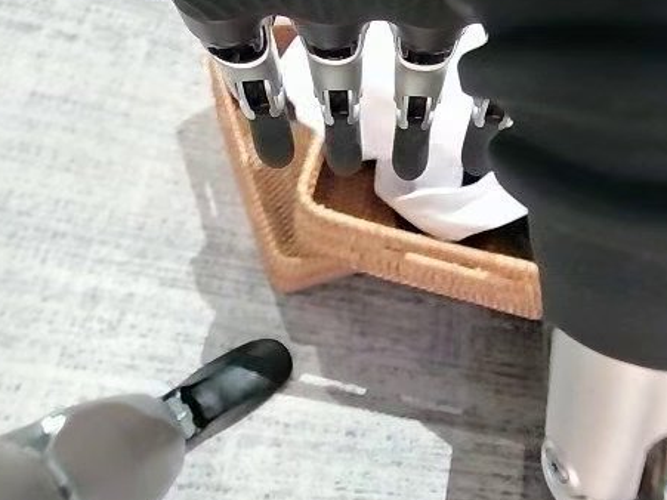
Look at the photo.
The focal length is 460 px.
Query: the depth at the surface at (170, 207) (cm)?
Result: Roughly 56.3 cm.
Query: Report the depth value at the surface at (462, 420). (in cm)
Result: I'd say 52.3 cm.
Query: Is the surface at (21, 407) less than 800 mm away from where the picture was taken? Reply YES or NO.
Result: YES.
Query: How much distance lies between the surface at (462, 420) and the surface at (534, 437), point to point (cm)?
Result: Around 9.4 cm, point to point.
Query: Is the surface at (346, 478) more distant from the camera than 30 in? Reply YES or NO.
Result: NO.
